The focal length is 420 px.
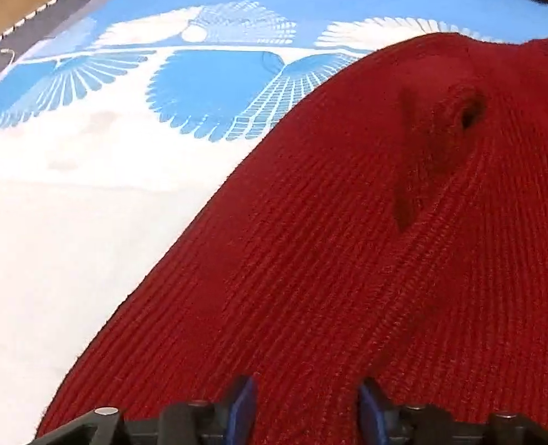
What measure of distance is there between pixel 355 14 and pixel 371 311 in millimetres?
447

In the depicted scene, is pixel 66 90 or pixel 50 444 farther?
pixel 66 90

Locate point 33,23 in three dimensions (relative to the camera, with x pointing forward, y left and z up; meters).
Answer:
(0.646, 0.470, 0.407)

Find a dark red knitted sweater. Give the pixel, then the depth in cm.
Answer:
[512,247], 16.1 cm

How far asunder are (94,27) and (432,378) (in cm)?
63.5

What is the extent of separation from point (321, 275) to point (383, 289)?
0.081 feet

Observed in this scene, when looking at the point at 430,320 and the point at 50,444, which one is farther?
the point at 430,320

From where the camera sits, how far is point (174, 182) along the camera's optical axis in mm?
279

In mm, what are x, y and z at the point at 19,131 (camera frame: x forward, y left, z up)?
(368, 264, 103)

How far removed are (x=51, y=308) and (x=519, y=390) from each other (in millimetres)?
246

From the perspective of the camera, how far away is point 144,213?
0.263m

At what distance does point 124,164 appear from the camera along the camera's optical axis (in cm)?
30.1

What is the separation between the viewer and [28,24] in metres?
0.649

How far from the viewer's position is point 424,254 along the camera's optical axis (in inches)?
6.16

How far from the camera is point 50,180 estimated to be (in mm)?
303

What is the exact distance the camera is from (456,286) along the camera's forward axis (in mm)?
155

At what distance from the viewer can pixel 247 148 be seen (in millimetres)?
297

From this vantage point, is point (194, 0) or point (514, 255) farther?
point (194, 0)
